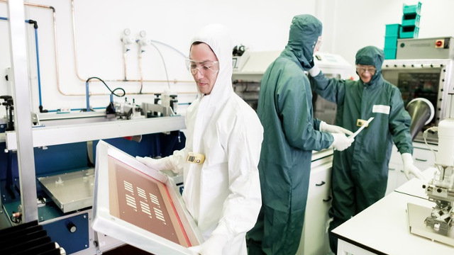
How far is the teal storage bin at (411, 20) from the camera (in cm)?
300.9
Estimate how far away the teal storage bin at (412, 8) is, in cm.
301.8
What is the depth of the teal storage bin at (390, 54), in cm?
310.4
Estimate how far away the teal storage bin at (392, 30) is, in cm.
306.4
